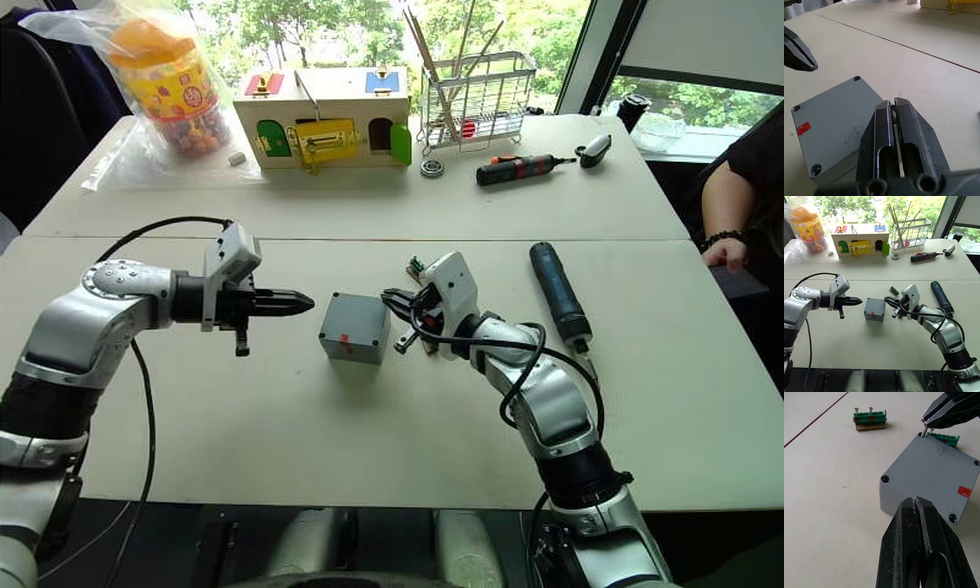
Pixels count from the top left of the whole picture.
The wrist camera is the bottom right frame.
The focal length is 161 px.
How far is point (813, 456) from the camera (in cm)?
20.7
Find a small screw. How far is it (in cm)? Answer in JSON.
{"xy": [924, 431], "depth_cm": 16.3}
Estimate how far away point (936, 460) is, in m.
0.154
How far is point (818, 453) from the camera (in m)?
0.211
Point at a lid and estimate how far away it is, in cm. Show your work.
Position in the image: (931, 473)
Opposite edges: (889, 466), (968, 499)
Apparent size = sqrt((968 - 889)^2 + (499 - 466)^2) = 86 px
Physical size: about 7.4 cm
Depth = focal length * physical size / apparent size = 161 * 7.4 / 86 = 13.9 cm
